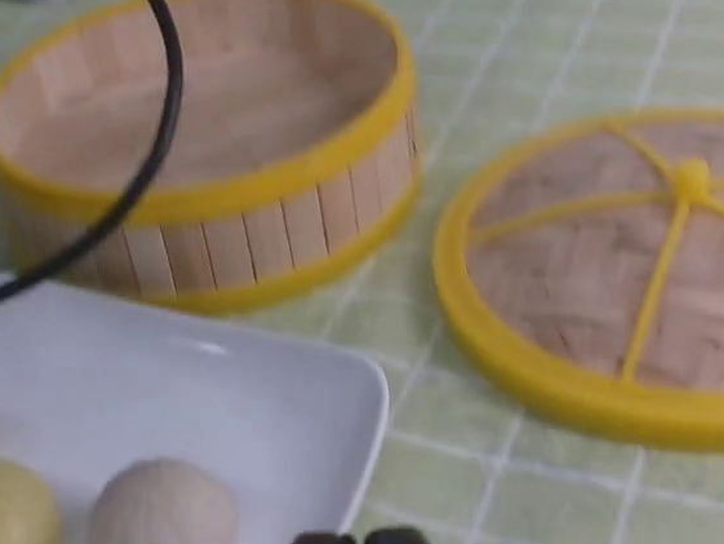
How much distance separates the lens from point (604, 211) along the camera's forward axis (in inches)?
20.86

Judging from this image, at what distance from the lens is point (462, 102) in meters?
0.688

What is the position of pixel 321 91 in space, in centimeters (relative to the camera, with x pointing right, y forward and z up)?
(-2.2, 63.6, 9.8)

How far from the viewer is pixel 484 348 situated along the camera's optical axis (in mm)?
493

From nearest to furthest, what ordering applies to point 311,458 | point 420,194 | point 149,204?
point 311,458
point 149,204
point 420,194

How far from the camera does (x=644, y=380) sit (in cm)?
46.4

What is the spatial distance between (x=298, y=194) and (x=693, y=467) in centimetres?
20.4

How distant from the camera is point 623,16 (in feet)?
2.500

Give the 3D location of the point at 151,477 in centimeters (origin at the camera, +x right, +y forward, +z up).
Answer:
(-7.3, 40.1, -7.2)

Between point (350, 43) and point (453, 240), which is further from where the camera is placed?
point (350, 43)

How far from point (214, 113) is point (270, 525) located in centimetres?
26.9

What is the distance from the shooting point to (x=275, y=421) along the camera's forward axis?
47.6cm

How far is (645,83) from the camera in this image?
0.690 metres

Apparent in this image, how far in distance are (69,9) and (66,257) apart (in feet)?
1.485

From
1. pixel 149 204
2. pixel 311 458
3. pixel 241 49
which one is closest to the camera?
pixel 311 458

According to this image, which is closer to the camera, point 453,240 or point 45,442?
point 45,442

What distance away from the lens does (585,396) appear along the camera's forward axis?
0.464m

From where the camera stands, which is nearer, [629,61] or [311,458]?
[311,458]

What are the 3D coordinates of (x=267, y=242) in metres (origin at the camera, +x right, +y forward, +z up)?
(-0.043, 0.533, 0.014)

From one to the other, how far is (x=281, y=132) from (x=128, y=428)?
0.192 m

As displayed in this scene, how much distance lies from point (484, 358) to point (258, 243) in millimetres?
116

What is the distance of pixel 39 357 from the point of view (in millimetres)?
523
